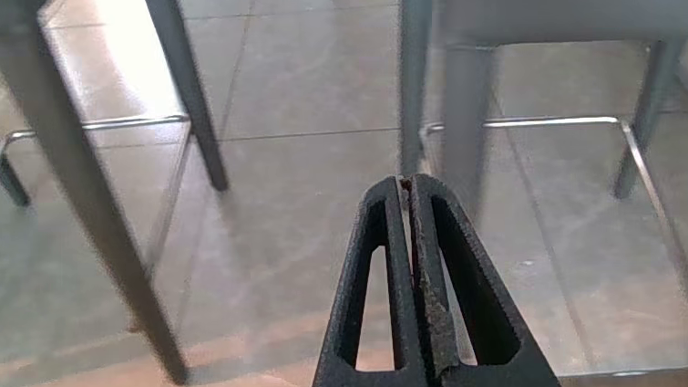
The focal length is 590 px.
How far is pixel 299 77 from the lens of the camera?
1.379m

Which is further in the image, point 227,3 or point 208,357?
point 227,3

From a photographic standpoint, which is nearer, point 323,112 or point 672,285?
point 672,285

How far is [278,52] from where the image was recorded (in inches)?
58.01

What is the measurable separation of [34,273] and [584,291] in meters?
0.880

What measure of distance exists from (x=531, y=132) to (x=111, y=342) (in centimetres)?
84.6

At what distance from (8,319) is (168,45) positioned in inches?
19.18

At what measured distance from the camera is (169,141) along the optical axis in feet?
4.038

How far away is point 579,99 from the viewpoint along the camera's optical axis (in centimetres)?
121.9

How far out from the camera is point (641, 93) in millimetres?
882

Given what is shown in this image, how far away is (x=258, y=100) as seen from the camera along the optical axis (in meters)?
1.319

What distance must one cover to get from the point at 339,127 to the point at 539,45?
54.0cm

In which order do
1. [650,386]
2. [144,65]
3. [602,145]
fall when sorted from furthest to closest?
[144,65] → [602,145] → [650,386]

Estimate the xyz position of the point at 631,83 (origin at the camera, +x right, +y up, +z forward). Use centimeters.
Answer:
(62.2, 23.6, 124.8)

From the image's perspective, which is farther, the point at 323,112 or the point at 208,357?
the point at 323,112

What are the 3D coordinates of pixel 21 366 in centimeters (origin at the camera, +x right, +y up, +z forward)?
(-46.2, -24.8, 84.4)

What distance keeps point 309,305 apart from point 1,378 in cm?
44.6

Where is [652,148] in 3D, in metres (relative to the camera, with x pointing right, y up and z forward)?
(0.584, 0.085, 1.087)

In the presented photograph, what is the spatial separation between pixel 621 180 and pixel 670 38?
2.116 feet

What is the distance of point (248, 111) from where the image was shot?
1291mm

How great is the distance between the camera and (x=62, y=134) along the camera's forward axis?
0.536 meters

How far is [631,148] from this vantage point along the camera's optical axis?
0.892m

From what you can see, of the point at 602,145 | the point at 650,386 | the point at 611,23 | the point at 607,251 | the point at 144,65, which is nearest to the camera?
the point at 611,23
